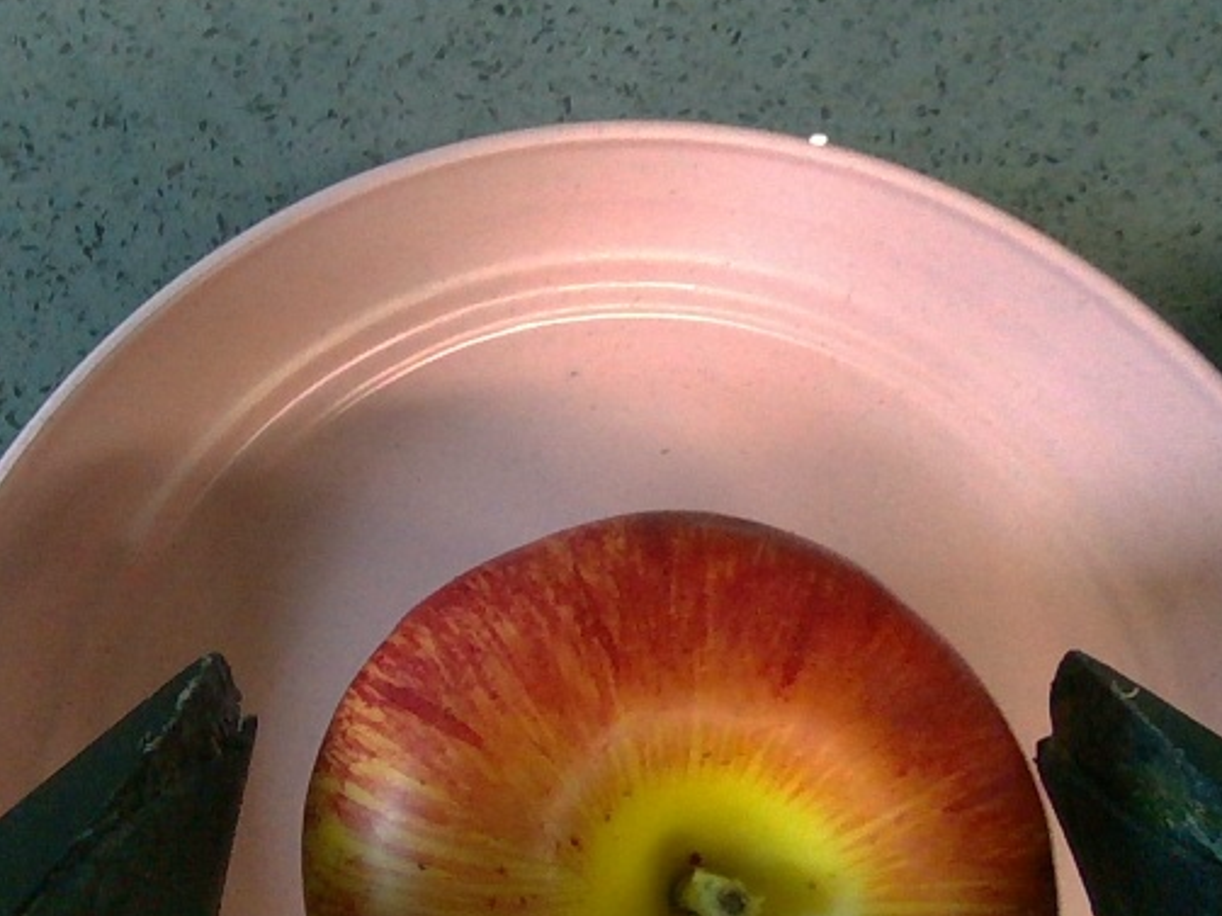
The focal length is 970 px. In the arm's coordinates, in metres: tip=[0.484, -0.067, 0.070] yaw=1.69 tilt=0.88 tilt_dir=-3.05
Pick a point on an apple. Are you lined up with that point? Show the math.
Apple: at (681, 788)
Going straight down, the gripper lands at: (626, 666)
Gap right in the image ≈ 0.003 m
Gap up in the image ≈ -0.012 m
Image right, in the arm's axes = (cos(yaw), sin(yaw)) = (cos(1.69), sin(1.69)) = (-0.119, 0.993)
Image up, in the arm's axes = (-sin(yaw), cos(yaw)) = (-0.993, -0.119)
Move = gap right × image right + gap up × image up = 0.003 × (-0.119, 0.993) + (-0.012) × (-0.993, -0.119) = (0.012, 0.004) m
New position = tip + move = (0.484, -0.067) + (0.012, 0.004) = (0.496, -0.063) m
Distance to move = √(0.012² + 0.004²) = 0.013 m
Lined up (within 0.02 m)? 0.013 < 0.02, so yes
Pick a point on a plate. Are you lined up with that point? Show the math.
Plate: at (567, 195)
Going straight down, the gripper lands at: (626, 666)
Gap right in the image ≈ -0.005 m
Gap up in the image ≈ 0.077 m
Image right, in the arm's axes = (cos(yaw), sin(yaw)) = (cos(1.69), sin(1.69)) = (-0.119, 0.993)
Image up, in the arm's axes = (-sin(yaw), cos(yaw)) = (-0.993, -0.119)
Move = gap right × image right + gap up × image up = -0.005 × (-0.119, 0.993) + 0.077 × (-0.993, -0.119) = (-0.076, -0.014) m
New position = tip + move = (0.484, -0.067) + (-0.076, -0.014) = (0.408, -0.081) m
Distance to move = √((-0.076)² + (-0.014)²) = 0.077 m
Lined up (within 0.02 m)? 0.077 ≥ 0.02, so no
